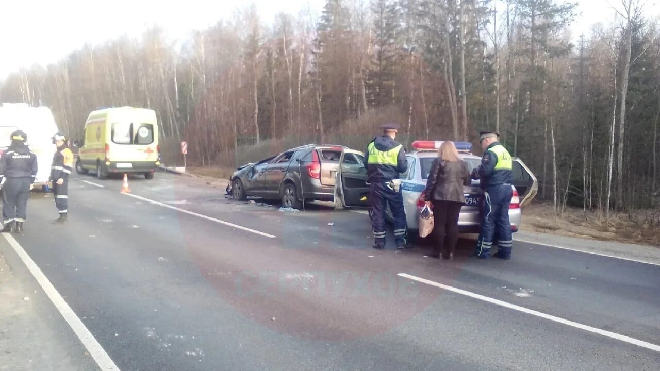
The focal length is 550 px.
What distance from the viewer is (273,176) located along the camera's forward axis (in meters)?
14.9

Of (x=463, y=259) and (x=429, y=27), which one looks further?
(x=429, y=27)

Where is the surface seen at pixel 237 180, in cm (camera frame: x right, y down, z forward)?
(-274, -14, 1641)

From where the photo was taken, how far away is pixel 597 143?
66.8 feet

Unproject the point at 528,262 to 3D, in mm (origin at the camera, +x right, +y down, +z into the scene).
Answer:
(2887, 1120, 8055)

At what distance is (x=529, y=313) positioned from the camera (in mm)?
5633

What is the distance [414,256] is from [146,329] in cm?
439

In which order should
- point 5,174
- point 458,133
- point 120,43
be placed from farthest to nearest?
point 120,43 > point 458,133 > point 5,174

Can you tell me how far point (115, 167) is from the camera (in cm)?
2209

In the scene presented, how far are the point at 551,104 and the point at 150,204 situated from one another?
16.2 m

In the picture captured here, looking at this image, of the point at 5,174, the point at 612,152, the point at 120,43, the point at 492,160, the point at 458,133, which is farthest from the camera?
the point at 120,43

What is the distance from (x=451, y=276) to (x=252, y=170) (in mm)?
9566

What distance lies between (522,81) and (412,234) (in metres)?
24.5

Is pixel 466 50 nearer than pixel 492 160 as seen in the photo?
No

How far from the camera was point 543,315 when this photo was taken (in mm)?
5578

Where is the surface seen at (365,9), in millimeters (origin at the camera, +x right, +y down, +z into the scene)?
(2906, -14277, 44969)

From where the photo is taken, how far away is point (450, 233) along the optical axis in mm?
8102

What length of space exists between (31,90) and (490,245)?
279ft

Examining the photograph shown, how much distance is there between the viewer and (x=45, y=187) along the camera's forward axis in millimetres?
16641

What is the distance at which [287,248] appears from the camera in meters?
8.94

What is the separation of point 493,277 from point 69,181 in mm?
19455

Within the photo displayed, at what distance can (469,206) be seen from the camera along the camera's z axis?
855 cm
